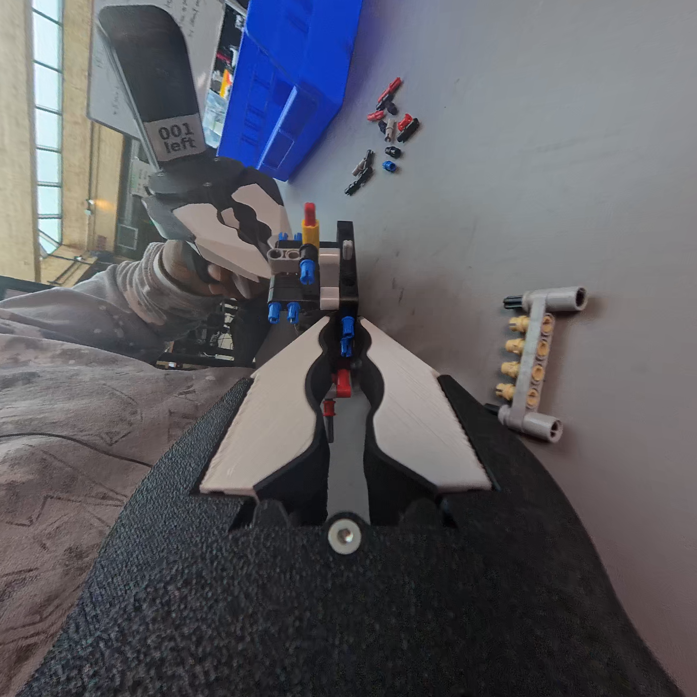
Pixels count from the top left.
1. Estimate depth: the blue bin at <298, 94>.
Its depth is about 28.3 centimetres.
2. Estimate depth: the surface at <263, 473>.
Its depth is about 6.6 centimetres.
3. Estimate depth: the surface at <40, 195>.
Its depth is about 471.1 centimetres.
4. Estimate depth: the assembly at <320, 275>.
Its depth is about 11.8 centimetres.
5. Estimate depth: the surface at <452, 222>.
Its depth is about 14.4 centimetres.
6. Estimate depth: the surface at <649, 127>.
Its depth is about 8.4 centimetres.
